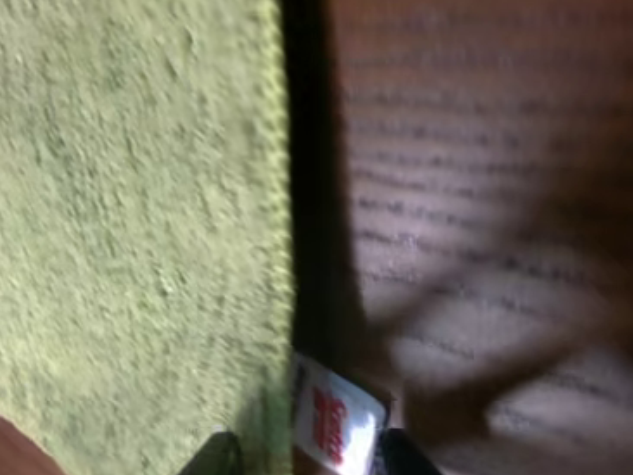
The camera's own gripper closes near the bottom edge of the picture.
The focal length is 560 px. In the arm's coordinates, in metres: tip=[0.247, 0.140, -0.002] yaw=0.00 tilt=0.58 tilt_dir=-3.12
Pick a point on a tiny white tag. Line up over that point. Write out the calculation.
Tiny white tag: pixel (339, 415)
Spot straight below the gripper: (337, 433)
Gap right in the image ≈ 0.001 m
Gap up in the image ≈ 0.005 m
Image right, in the arm's axes = (cos(yaw), sin(yaw)) = (cos(0.00), sin(0.00)) = (1.000, 0.000)
Image up, in the arm's axes = (-sin(yaw), cos(yaw)) = (0.000, 1.000)
Move = gap right × image right + gap up × image up = 0.001 × (1.000, 0.000) + 0.005 × (0.000, 1.000) = (0.001, 0.005) m
Goal = tip + move = (0.247, 0.140) + (0.001, 0.005) = (0.248, 0.145) m
Distance to move = √(0.001² + 0.005²) = 0.005 m
Already lined up (within 0.02 m)? 0.005 < 0.02, so yes
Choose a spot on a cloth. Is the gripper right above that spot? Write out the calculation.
Cloth: pixel (21, 113)
Spot straight below the gripper: (337, 433)
Gap right in the image ≈ -0.076 m
Gap up in the image ≈ 0.051 m
Image right, in the arm's axes = (cos(yaw), sin(yaw)) = (cos(0.00), sin(0.00)) = (1.000, 0.000)
Image up, in the arm's axes = (-sin(yaw), cos(yaw)) = (0.000, 1.000)
Move = gap right × image right + gap up × image up = -0.076 × (1.000, 0.000) + 0.051 × (0.000, 1.000) = (-0.076, 0.051) m
Goal = tip + move = (0.247, 0.140) + (-0.076, 0.051) = (0.171, 0.191) m
Distance to move = √((-0.076)² + 0.051²) = 0.092 m
Lined up (within 0.02 m)? 0.092 ≥ 0.02, so no
